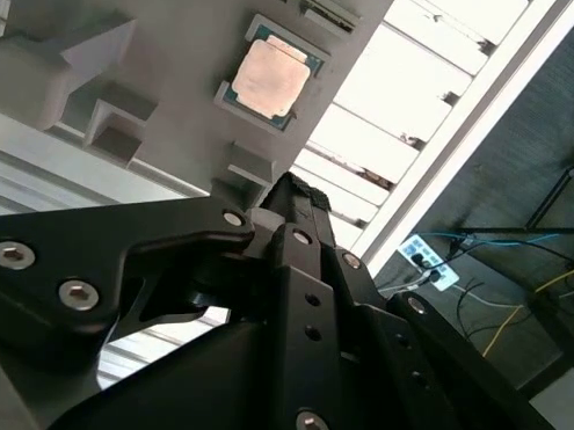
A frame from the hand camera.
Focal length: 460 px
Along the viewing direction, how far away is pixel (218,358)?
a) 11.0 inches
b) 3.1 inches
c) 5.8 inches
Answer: b
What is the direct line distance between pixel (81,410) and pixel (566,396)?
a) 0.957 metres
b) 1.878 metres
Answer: b
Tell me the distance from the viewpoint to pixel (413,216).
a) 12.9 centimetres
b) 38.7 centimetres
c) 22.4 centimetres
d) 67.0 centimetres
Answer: b
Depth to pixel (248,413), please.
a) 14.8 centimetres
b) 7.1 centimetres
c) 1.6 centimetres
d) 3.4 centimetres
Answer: b
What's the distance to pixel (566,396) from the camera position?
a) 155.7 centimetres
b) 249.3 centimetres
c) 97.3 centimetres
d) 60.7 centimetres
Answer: a
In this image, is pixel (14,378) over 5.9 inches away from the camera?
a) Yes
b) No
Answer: b
